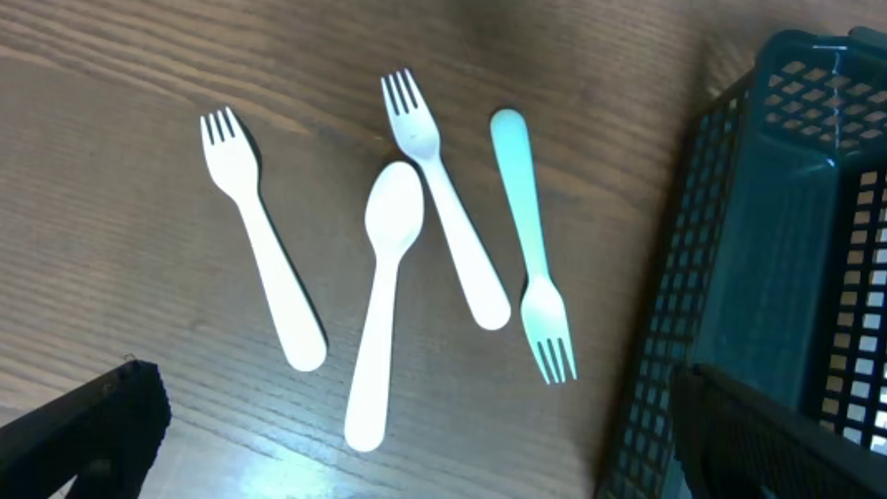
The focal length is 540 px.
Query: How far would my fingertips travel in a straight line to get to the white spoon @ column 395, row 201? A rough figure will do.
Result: About 0.22 meters
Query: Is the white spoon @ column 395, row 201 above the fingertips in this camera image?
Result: Yes
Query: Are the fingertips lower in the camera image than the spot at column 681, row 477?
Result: No
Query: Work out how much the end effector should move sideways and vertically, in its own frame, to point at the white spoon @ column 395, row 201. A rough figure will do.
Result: Left 0.01 meters, down 0.06 meters
